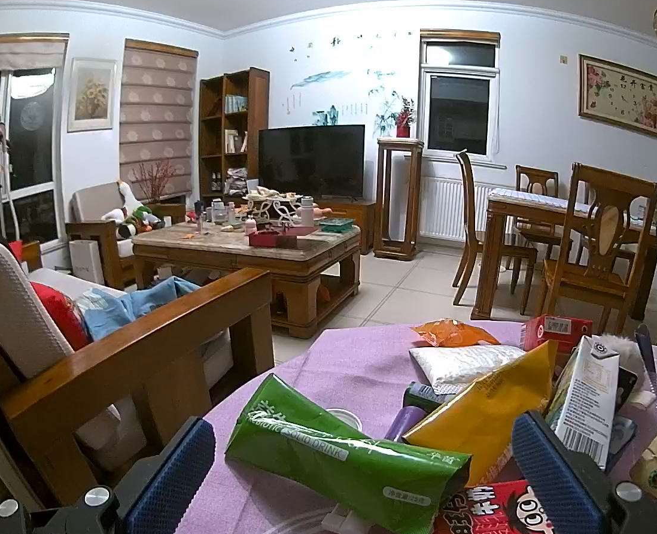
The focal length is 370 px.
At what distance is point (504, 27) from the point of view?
110.89 inches

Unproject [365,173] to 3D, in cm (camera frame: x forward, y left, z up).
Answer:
(363.5, -35.4, 94.6)

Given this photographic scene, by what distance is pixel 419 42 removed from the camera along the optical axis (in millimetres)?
3242

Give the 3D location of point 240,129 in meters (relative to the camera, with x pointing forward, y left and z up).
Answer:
(4.132, 1.064, 1.651)

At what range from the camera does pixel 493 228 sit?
195.7cm

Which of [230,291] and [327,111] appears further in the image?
[327,111]

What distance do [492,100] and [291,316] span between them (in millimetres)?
2895

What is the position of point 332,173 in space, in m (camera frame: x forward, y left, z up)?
(3.606, -0.033, 0.932)

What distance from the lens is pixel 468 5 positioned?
286.9 cm

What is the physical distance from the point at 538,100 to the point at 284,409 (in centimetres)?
380.6

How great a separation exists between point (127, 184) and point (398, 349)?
3.701m

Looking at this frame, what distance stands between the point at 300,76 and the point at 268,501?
4.379 metres

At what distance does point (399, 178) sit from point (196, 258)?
2.215 metres

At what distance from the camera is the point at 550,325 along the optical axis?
28.0 cm

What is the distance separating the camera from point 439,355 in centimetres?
31.4

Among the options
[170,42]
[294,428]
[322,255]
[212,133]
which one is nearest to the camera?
[294,428]

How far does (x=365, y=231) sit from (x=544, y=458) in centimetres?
343.4

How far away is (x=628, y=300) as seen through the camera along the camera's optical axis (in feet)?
4.279

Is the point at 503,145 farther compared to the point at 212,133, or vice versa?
the point at 212,133

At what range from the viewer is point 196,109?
408.8cm

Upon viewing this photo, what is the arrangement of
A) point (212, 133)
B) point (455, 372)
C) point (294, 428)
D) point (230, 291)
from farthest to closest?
point (212, 133)
point (230, 291)
point (455, 372)
point (294, 428)

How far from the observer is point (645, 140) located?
8.118 feet

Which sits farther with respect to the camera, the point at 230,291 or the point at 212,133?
the point at 212,133
